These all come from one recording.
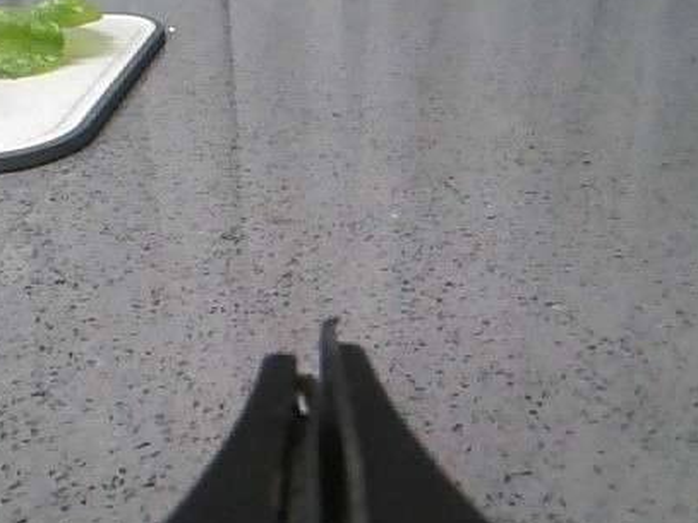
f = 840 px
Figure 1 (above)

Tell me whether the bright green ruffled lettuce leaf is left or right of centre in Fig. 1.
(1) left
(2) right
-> 1
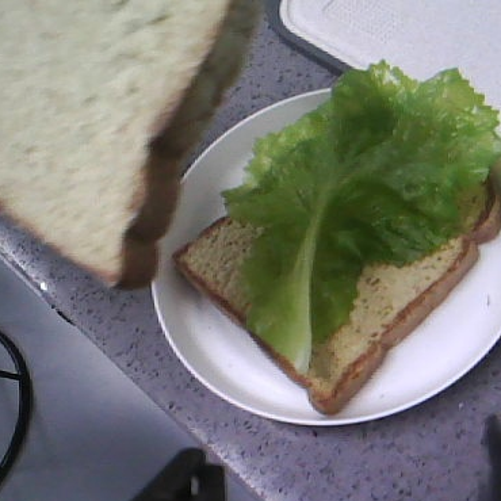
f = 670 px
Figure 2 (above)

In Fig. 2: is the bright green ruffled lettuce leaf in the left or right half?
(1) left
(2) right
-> 2
